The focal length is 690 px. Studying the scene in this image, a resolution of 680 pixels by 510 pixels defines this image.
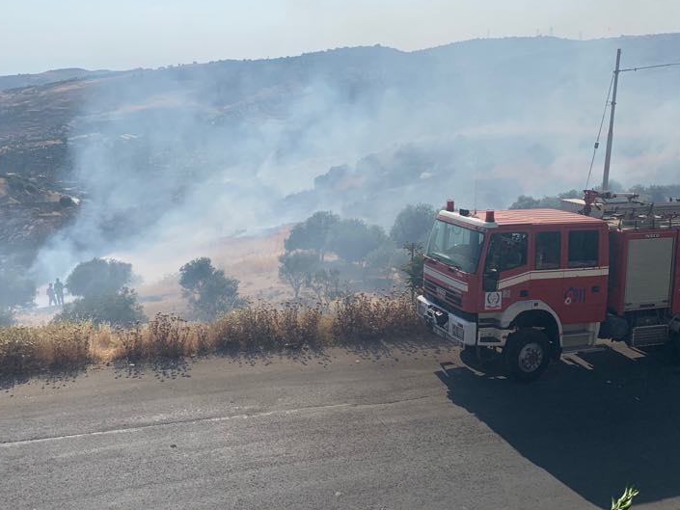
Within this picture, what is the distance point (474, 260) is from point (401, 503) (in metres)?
3.81

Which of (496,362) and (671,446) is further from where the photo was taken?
(496,362)

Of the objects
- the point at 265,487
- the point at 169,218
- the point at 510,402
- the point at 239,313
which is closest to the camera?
the point at 265,487

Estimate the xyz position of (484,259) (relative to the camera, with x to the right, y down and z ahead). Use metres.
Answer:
(1.97, 0.06, 9.46)

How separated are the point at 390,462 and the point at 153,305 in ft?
76.7

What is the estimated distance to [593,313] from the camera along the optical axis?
10035 mm

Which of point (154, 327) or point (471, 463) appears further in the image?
point (154, 327)

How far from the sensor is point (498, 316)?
9642 mm

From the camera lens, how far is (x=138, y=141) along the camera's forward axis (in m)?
70.0

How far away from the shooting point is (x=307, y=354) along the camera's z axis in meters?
10.6

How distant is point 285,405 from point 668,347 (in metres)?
6.20

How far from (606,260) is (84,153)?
212 feet

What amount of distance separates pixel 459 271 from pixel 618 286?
7.93 ft

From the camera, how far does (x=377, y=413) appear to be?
872 cm

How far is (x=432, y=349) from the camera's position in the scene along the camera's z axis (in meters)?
11.0

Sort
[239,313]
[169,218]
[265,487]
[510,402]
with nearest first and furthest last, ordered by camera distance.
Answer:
1. [265,487]
2. [510,402]
3. [239,313]
4. [169,218]

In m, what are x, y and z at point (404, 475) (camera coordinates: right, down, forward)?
(0.67, 2.29, 7.30)

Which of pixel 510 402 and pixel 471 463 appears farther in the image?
pixel 510 402

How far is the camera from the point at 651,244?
397 inches

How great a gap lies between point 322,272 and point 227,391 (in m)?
20.5

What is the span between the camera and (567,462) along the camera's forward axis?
7648mm

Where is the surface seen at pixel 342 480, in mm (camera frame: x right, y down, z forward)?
(28, 2297, 7164)

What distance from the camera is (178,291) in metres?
31.7
